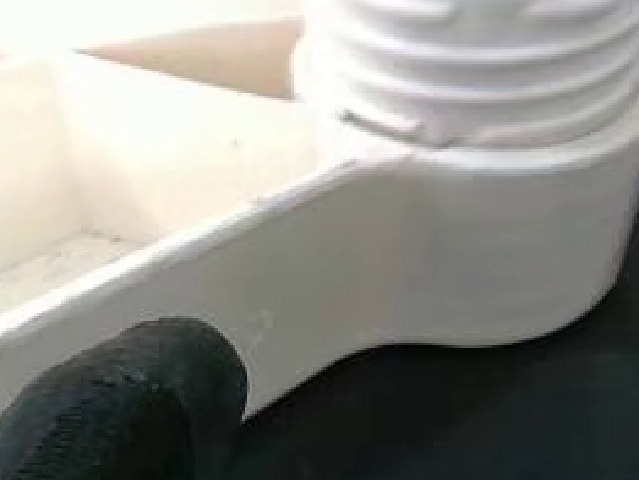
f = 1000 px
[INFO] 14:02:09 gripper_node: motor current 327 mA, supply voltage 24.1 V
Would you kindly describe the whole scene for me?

This is a close-up of a pale, hollow piece with a raised edge and a rounded corner, where a white ridged cylinder stands. A dark, rounded, textured shape is in the lower left, and the area beneath the piece is dark.

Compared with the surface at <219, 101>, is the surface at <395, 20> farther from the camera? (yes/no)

no

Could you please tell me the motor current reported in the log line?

It was 327 mA.

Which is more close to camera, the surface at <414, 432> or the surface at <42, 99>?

surface at <414, 432>

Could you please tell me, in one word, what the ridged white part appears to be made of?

Plastic

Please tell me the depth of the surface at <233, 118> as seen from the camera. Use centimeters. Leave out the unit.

18.2

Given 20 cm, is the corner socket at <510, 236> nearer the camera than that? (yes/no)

yes

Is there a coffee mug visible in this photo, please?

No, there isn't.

